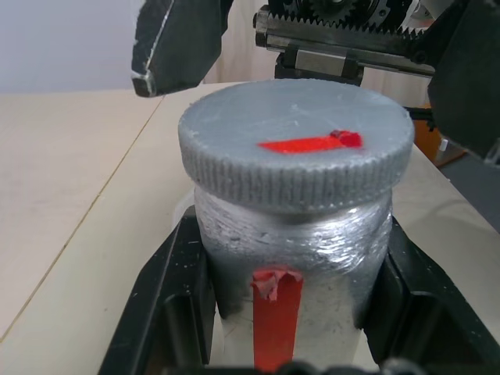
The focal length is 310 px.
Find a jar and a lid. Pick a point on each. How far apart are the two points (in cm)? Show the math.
Jar: pixel (290, 266), depth ≈ 5.7 cm
Lid: pixel (294, 143), depth ≈ 5.5 cm
Gap across the image ≈ 2.3 cm
Depth gap = 5.7 − 5.5 = 0.2 cm
Straight-line distance = √(gap across the image² + depth gap²) = √(2.3² + 0.2²) = 2.3 cm
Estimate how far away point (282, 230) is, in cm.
5.5
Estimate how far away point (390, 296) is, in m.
0.064
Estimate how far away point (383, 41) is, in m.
0.101
